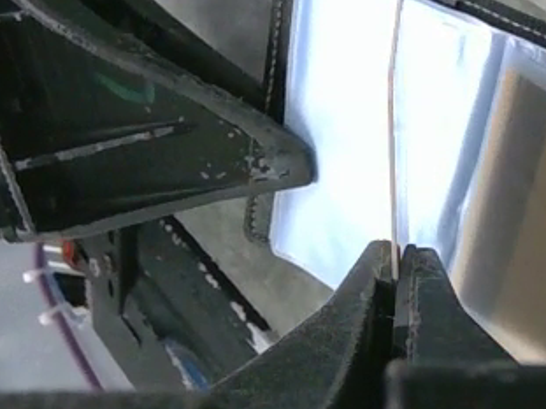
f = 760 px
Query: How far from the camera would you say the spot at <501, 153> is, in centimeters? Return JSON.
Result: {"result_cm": 17.4}
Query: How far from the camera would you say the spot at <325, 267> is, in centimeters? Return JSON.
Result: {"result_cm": 23.8}
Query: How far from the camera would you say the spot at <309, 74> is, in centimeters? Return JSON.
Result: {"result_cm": 22.0}
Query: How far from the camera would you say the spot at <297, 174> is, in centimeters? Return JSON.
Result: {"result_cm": 22.7}
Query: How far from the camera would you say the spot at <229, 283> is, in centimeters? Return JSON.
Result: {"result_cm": 33.5}
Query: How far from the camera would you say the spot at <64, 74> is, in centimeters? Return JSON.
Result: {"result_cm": 22.4}
